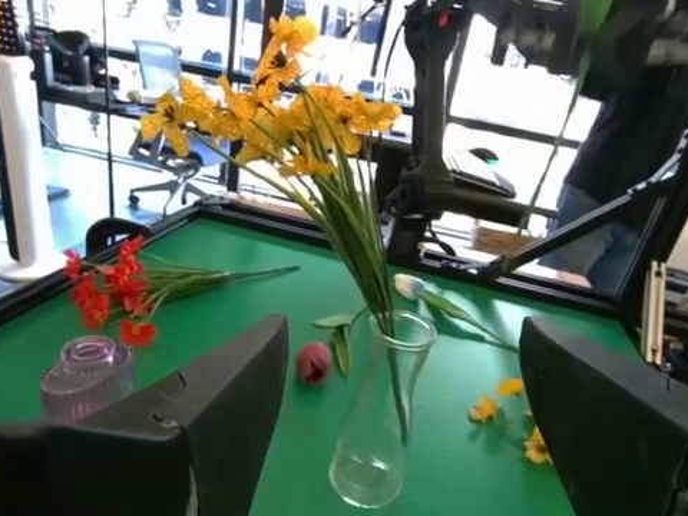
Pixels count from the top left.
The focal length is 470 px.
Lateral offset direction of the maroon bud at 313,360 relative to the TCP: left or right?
Left.
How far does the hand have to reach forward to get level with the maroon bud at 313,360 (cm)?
29.7 centimeters.
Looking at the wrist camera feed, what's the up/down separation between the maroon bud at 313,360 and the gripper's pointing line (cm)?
Down by 18.9 centimeters.
